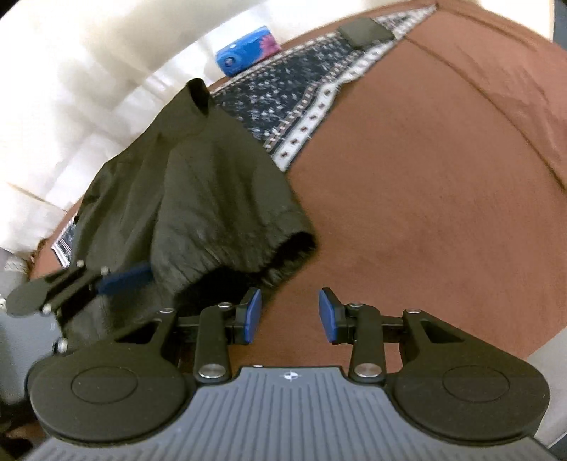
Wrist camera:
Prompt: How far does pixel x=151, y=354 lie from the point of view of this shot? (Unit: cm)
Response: 5.9 cm

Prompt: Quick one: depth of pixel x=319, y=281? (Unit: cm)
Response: 20.7 cm

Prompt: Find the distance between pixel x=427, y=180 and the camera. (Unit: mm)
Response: 201 mm

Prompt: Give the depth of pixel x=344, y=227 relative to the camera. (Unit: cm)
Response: 21.9 cm

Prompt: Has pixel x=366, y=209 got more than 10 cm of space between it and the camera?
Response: Yes

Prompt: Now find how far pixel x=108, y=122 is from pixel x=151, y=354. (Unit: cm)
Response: 75.1 cm

